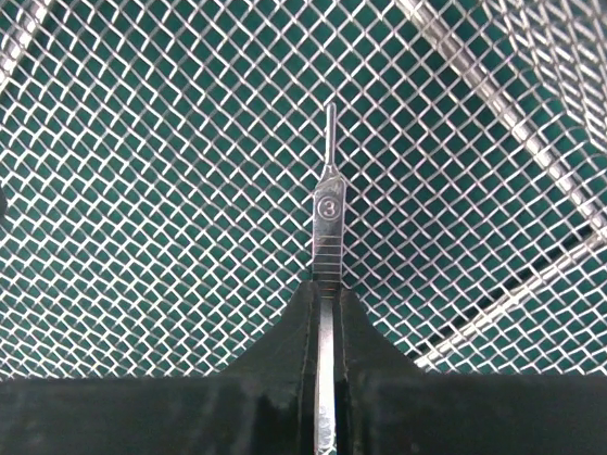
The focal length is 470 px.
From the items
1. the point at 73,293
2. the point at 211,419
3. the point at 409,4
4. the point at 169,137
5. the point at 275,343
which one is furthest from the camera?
the point at 73,293

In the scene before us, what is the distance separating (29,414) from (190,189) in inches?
4.59

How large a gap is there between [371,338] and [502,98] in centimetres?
7.3

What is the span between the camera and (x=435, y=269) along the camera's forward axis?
0.468 ft

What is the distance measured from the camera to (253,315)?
0.526 feet

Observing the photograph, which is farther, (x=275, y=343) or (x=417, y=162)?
(x=417, y=162)

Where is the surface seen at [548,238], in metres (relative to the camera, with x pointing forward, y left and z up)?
(0.133, -0.072, -0.003)

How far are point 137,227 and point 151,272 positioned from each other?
16mm

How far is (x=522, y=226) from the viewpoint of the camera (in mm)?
133

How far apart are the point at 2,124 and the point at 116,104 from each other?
0.04m

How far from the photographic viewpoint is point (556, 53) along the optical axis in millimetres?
96

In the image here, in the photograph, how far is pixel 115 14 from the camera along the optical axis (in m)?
0.13

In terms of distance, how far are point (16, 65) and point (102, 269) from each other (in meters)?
0.07

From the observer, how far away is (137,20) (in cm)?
13.0

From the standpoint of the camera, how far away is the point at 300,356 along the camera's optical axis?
88mm

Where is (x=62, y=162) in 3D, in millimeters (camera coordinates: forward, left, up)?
(150, 74, 20)

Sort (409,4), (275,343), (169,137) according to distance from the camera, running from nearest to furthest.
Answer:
(275,343) < (409,4) < (169,137)

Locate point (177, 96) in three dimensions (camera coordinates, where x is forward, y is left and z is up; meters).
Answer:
(0.136, 0.035, 0.037)

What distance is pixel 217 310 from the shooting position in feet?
0.53

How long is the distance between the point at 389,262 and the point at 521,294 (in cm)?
4.2

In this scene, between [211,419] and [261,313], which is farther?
[261,313]

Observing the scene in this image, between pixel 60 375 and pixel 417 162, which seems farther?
pixel 60 375

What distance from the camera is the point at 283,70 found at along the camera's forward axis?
0.420 ft
